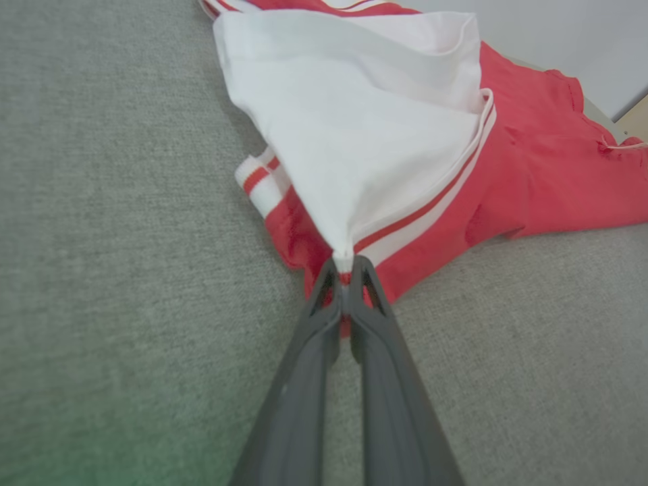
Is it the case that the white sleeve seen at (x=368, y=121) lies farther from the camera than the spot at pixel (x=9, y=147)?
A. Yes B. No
A.
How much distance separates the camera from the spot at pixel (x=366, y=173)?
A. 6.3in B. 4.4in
B.
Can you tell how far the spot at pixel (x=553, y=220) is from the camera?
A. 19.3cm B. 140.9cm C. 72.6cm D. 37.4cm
A.
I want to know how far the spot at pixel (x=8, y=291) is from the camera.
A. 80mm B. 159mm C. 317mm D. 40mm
A.
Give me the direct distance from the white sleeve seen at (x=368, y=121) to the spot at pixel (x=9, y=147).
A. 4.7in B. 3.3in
A.
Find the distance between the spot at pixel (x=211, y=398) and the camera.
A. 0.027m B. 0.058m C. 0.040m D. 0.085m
D.
